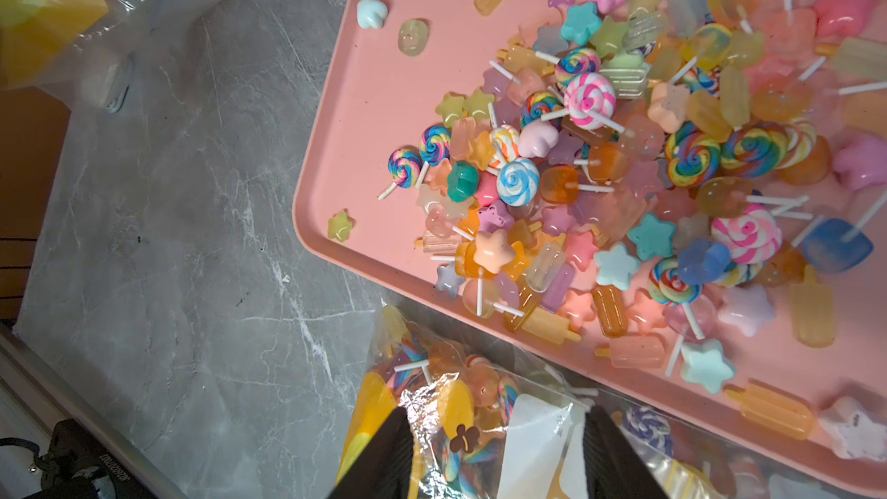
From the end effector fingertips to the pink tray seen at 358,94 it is 25.4 cm.
